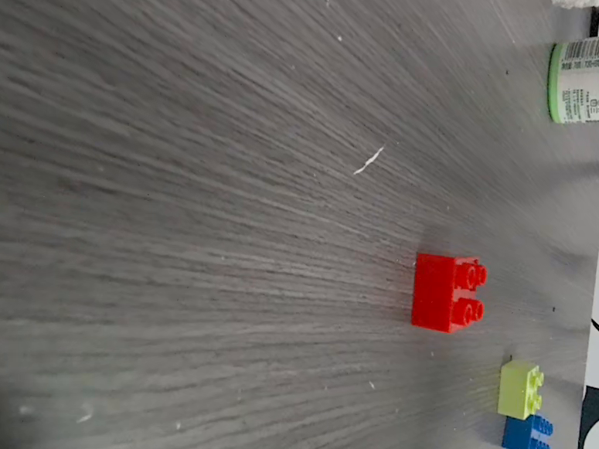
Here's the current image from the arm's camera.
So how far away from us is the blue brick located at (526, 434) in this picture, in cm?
38.2cm
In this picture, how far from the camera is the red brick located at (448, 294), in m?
0.231m
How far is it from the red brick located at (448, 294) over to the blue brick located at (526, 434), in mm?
211mm
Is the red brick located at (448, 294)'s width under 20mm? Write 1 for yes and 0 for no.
0
